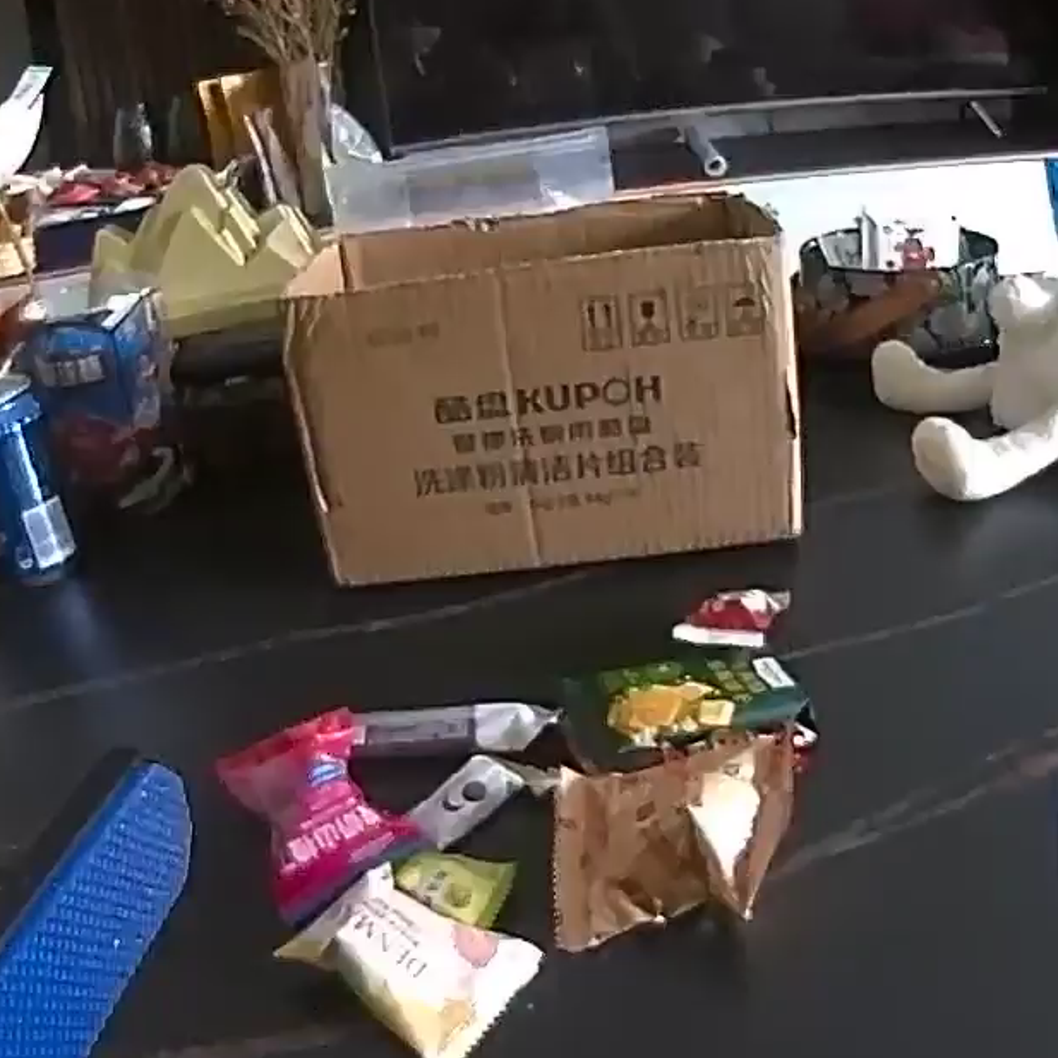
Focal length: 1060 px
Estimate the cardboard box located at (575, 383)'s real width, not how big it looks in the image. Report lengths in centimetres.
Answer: Looks like 22.8 centimetres.
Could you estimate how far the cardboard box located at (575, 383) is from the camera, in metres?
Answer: Approximately 0.471 metres.
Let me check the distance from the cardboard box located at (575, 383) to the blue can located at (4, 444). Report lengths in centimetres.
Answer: Estimated: 33.2 centimetres.
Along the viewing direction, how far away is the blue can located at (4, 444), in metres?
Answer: I'd say 0.522 metres.
